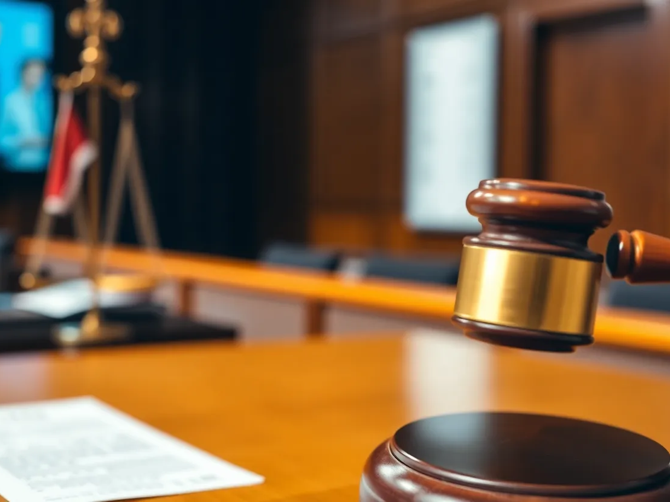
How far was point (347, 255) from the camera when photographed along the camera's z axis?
724 cm

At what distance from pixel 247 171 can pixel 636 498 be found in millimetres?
8376

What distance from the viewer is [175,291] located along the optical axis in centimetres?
371

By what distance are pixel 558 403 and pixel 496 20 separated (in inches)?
215

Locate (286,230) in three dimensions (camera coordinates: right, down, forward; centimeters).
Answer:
(-44, -19, 831)

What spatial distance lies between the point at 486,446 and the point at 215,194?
819 centimetres

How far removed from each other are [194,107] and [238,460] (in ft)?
26.2

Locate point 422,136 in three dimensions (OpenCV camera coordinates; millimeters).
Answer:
(640, -836, 6752)

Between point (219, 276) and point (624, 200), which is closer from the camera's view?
point (219, 276)

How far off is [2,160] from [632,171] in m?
5.00

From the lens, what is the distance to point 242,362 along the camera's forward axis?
1.25m

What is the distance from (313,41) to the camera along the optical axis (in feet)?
25.9

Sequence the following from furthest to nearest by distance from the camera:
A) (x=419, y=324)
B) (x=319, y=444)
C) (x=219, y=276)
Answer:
(x=219, y=276) → (x=419, y=324) → (x=319, y=444)

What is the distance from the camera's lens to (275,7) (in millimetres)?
8360

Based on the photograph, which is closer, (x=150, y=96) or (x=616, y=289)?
(x=616, y=289)

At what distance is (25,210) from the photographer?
7.92 m

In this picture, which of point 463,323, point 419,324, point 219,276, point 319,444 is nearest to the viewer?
point 463,323

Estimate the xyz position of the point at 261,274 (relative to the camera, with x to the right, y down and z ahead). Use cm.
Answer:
(-26, 8, 328)

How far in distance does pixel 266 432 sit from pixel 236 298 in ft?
7.69

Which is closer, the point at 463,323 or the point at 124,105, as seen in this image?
the point at 463,323

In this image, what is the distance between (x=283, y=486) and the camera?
2.28 ft

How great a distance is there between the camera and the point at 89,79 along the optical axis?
190 cm

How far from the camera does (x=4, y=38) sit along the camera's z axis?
7.52 m
